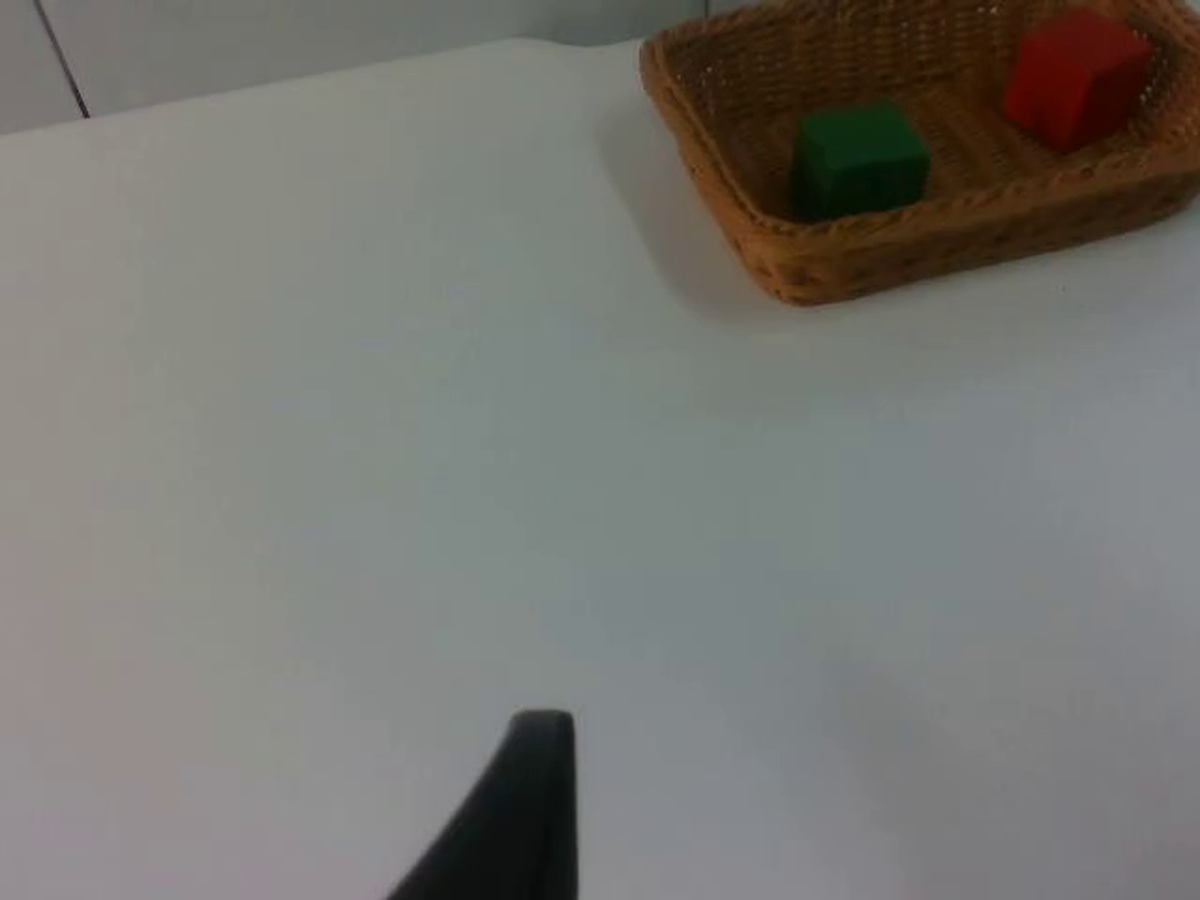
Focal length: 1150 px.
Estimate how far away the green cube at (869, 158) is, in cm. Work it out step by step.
True span ≈ 6.4 cm
Opposite edges: (794, 168), (926, 151)
Span in pixels = √((926 − 794)² + (168 − 151)²) = 133 px
Depth = focal length × true span / span in pixels = 1150 × 6.4 / 133 = 55.3 cm
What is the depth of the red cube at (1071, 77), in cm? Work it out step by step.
True span ≈ 6.7 cm
Opposite edges: (1020, 54), (1132, 106)
Span in pixels = √((1132 − 1020)² + (106 − 54)²) = 123 px
Depth = focal length × true span / span in pixels = 1150 × 6.7 / 123 = 62.6 cm
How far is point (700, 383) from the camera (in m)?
0.542
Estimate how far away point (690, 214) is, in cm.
62.3
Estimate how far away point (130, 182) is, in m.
0.651
